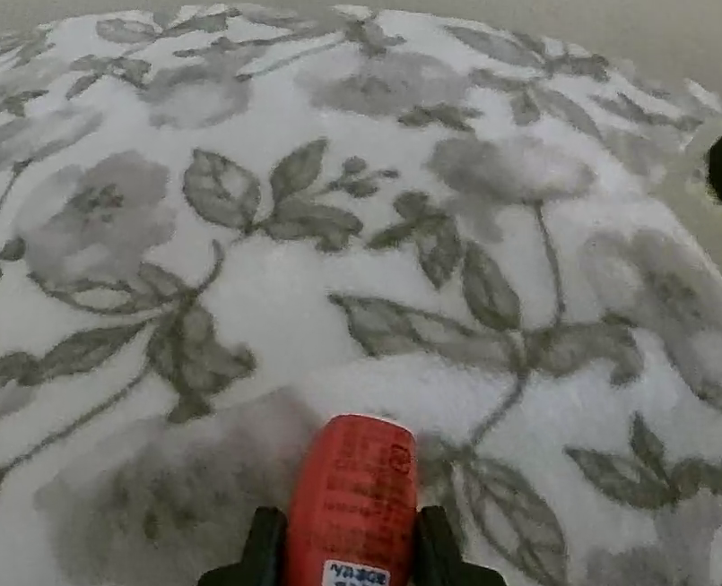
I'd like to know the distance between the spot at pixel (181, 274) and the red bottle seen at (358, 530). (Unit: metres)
I get 0.101 metres.
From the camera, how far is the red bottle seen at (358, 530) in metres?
Looks like 0.101 metres.
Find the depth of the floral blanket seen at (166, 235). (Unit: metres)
Roughly 0.178 metres from the viewpoint.
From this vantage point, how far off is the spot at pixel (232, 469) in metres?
About 0.127 metres.
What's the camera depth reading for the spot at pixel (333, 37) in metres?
Approximately 0.272 metres.
